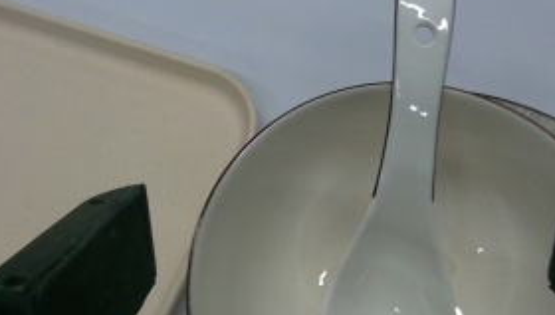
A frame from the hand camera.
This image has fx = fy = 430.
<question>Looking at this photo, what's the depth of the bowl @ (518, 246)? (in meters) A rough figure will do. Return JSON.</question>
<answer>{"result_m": 0.13}</answer>
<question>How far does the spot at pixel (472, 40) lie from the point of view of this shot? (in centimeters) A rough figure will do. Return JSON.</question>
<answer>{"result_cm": 22}</answer>
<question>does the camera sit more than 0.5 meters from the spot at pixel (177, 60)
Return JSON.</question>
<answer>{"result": false}</answer>
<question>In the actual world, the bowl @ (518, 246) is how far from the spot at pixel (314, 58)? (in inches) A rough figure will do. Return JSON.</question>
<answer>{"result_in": 5}</answer>
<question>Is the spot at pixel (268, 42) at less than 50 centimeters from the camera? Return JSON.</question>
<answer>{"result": true}</answer>
